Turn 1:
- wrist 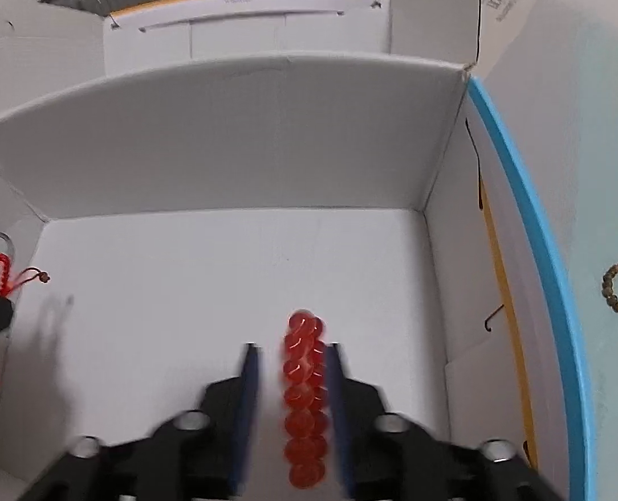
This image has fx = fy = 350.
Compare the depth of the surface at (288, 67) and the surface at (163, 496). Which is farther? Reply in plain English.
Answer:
From the camera's viewpoint, the farther of the surface at (288, 67) and the surface at (163, 496) is the surface at (288, 67).
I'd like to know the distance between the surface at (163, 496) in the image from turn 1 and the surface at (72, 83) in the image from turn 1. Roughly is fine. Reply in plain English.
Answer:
Straight-line distance, the surface at (163, 496) in the image from turn 1 to the surface at (72, 83) in the image from turn 1: 400 mm.
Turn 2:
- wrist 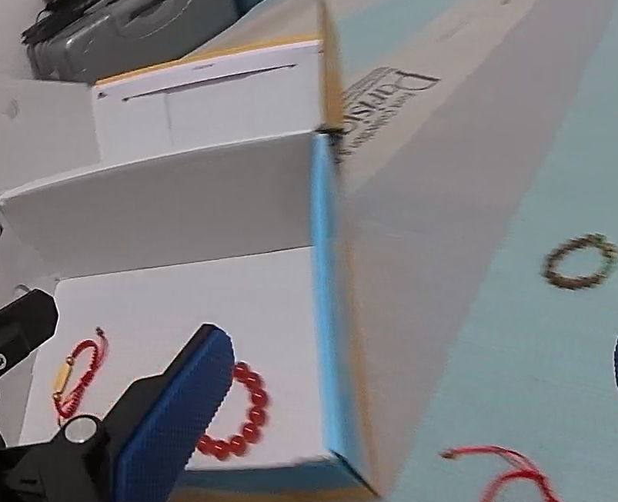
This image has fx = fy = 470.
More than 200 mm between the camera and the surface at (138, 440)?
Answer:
No
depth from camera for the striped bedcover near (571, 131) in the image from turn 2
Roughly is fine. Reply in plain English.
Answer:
The camera sees the striped bedcover near (571, 131) in the image from turn 2 at a depth of 462 mm.
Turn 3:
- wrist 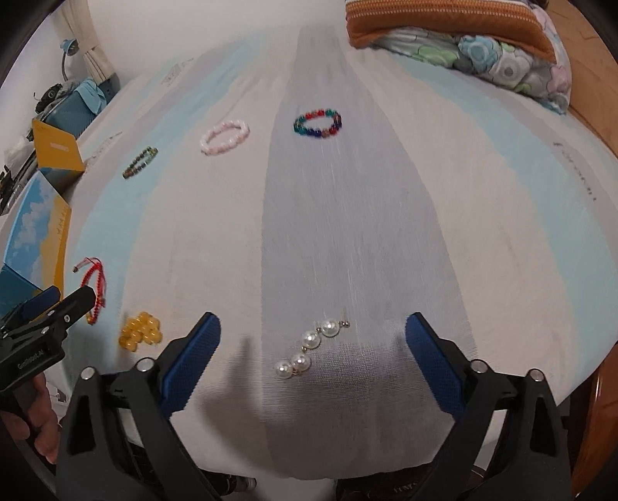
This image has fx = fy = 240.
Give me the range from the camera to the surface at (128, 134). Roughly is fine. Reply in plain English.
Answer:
The range from the camera to the surface at (128, 134) is 398 mm.
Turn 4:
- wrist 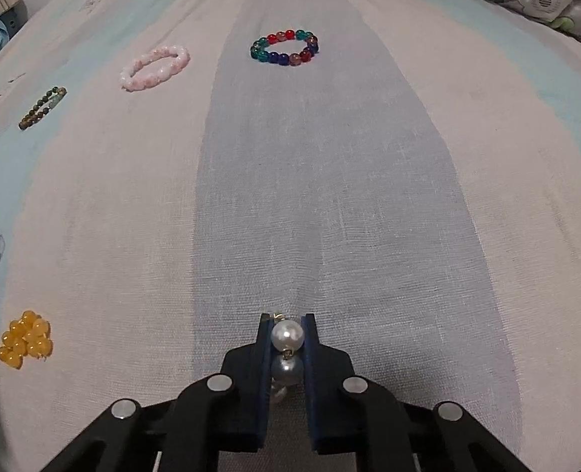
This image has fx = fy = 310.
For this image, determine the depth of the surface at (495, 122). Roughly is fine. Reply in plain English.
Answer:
Along the camera's viewing axis, the surface at (495, 122) is 182 mm out.
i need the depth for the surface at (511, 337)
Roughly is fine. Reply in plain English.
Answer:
The surface at (511, 337) has a depth from the camera of 112 mm.
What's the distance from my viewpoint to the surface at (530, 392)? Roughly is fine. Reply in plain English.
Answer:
From the look of it, the surface at (530, 392) is 97 mm from the camera.
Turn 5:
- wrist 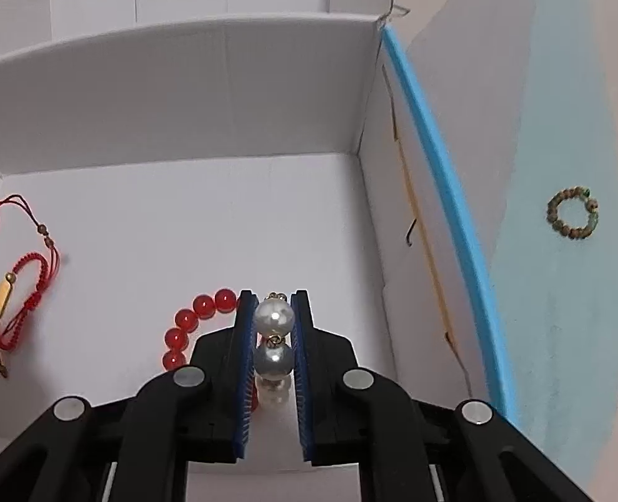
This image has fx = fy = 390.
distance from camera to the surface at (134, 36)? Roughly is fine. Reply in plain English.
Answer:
The camera is separated from the surface at (134, 36) by 182 mm.
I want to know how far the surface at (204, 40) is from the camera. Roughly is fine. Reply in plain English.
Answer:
The distance between the camera and the surface at (204, 40) comes out to 194 mm.
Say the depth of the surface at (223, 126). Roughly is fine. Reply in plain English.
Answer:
Along the camera's viewing axis, the surface at (223, 126) is 258 mm out.
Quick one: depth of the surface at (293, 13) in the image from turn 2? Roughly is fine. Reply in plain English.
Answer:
The surface at (293, 13) in the image from turn 2 is at a depth of 849 mm.
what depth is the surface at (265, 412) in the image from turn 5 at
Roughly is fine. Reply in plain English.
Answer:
The camera sees the surface at (265, 412) in the image from turn 5 at a depth of 207 mm.
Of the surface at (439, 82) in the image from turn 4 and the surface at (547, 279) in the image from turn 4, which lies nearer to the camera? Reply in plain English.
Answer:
Of the surface at (439, 82) in the image from turn 4 and the surface at (547, 279) in the image from turn 4, the one in front from the camera's view is the surface at (547, 279) in the image from turn 4.
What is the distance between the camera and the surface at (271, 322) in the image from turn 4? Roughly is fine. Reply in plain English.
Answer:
The depth of the surface at (271, 322) in the image from turn 4 is 112 mm.
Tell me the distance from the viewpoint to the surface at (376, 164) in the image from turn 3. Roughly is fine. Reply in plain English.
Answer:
The surface at (376, 164) in the image from turn 3 has a depth from the camera of 220 mm.
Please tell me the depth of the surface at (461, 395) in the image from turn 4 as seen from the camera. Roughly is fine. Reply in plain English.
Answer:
The depth of the surface at (461, 395) in the image from turn 4 is 103 mm.
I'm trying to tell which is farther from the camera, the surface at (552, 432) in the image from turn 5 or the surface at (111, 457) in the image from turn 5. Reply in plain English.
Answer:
Between the surface at (552, 432) in the image from turn 5 and the surface at (111, 457) in the image from turn 5, the more distant from the lens is the surface at (552, 432) in the image from turn 5.
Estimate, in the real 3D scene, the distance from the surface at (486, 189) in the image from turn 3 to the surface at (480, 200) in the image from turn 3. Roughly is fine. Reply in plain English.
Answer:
The 3D distance between the surface at (486, 189) in the image from turn 3 and the surface at (480, 200) in the image from turn 3 comes to 20 mm.
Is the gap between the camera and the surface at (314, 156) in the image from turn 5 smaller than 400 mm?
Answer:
Yes
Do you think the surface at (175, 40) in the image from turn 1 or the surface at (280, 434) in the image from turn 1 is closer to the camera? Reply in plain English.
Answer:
Of the surface at (175, 40) in the image from turn 1 and the surface at (280, 434) in the image from turn 1, nearest the camera position is the surface at (280, 434) in the image from turn 1.
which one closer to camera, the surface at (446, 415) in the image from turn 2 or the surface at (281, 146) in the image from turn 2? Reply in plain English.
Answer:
Between the surface at (446, 415) in the image from turn 2 and the surface at (281, 146) in the image from turn 2, the lens is nearest to the surface at (446, 415) in the image from turn 2.
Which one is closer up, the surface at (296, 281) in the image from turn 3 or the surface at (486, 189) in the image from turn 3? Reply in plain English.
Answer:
Depth-wise, of the surface at (296, 281) in the image from turn 3 and the surface at (486, 189) in the image from turn 3, the nearer is the surface at (296, 281) in the image from turn 3.
